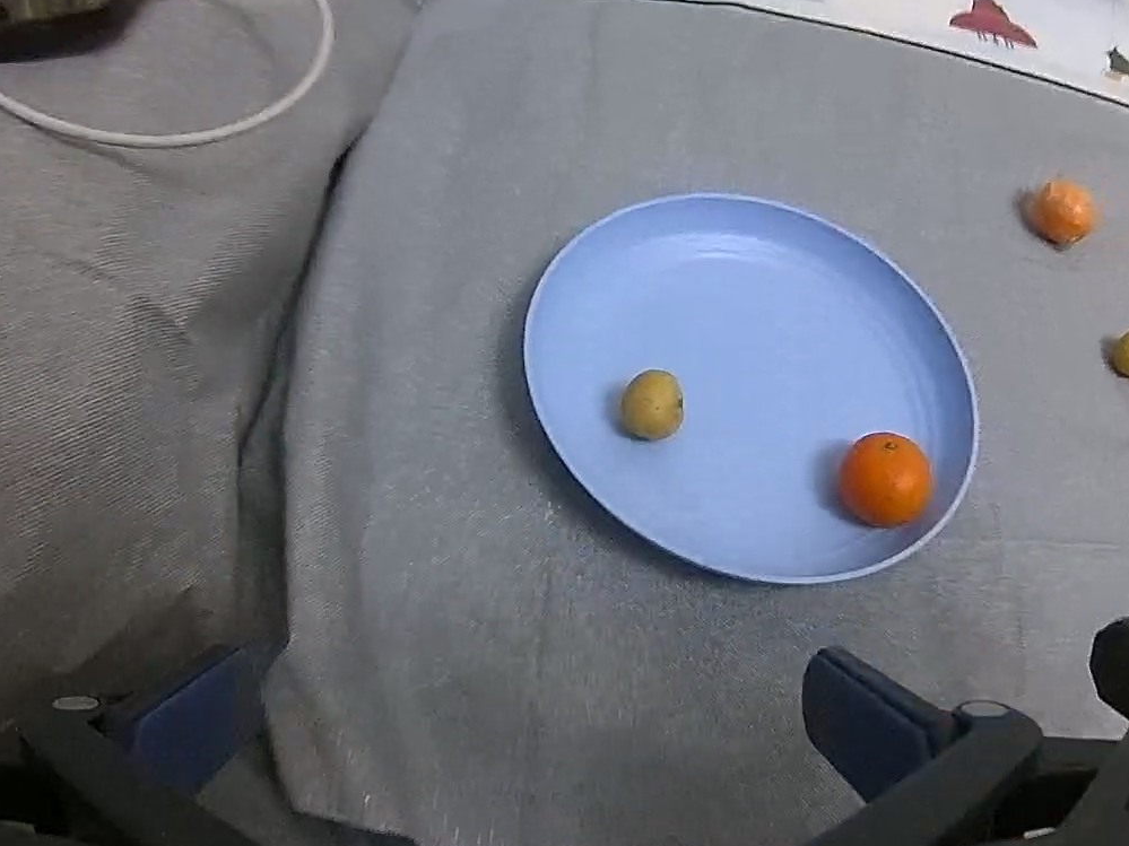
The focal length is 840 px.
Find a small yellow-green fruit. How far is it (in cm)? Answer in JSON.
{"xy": [656, 398], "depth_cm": 32.3}
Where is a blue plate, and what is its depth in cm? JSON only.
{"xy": [793, 337], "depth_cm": 36.7}
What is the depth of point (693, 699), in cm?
29.0
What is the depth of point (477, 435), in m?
0.335
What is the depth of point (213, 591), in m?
0.245
